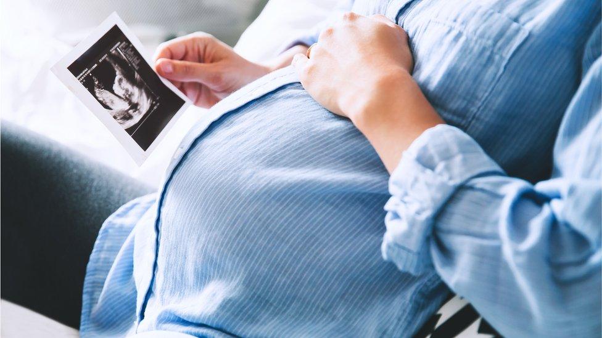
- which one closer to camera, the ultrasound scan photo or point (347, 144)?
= point (347, 144)
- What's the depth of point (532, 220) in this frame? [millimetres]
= 563
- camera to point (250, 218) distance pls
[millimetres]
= 659
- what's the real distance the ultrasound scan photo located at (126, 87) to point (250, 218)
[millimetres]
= 219
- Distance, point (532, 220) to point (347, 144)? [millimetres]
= 174
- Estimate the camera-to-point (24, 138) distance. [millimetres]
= 851
